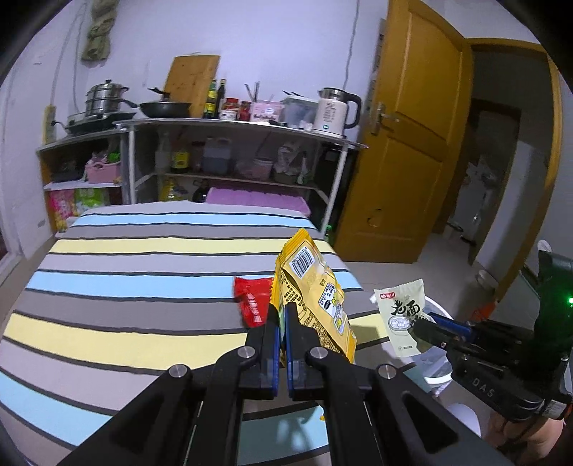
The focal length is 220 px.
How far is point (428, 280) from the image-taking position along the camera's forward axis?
4.562 feet

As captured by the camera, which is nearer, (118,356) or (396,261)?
(118,356)

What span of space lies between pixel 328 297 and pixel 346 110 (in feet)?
3.163

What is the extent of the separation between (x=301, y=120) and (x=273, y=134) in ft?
0.878

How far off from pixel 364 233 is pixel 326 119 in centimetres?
71.8

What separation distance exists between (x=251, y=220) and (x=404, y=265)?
1.442 meters

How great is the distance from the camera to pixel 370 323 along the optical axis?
0.284m

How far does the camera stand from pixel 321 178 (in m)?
1.285

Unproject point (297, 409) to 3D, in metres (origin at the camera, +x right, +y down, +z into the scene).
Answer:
(0.012, 0.152, 0.170)

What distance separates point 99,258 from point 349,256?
1.305 metres

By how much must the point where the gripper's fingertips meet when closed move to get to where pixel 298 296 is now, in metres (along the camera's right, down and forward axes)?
(0.010, -0.005, 0.009)

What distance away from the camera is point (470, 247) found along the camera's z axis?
2.402m

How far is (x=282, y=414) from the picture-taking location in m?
0.164

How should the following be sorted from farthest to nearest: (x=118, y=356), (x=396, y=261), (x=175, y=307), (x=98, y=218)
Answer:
1. (x=396, y=261)
2. (x=98, y=218)
3. (x=175, y=307)
4. (x=118, y=356)

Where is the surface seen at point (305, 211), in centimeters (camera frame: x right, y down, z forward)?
(10.9, -20.0, 111.0)

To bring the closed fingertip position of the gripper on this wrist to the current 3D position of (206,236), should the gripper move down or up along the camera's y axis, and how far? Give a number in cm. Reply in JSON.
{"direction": "up", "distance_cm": 6.0}

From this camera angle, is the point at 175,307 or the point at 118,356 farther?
the point at 175,307

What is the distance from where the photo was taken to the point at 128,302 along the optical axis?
22.7 centimetres

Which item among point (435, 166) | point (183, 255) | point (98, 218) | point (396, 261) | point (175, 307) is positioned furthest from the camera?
point (396, 261)

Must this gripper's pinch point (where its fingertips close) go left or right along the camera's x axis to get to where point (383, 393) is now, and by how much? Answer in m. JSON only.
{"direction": "right", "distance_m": 0.032}

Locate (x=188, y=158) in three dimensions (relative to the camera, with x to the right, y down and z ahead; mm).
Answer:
(-549, -526, 1106)

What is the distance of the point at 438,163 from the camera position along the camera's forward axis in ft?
3.613

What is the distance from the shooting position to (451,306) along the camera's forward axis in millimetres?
1170

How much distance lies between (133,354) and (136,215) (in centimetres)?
34.0

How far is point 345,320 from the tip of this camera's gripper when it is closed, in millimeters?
70

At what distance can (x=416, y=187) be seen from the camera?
3.856 feet

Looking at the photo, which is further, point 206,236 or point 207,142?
point 207,142
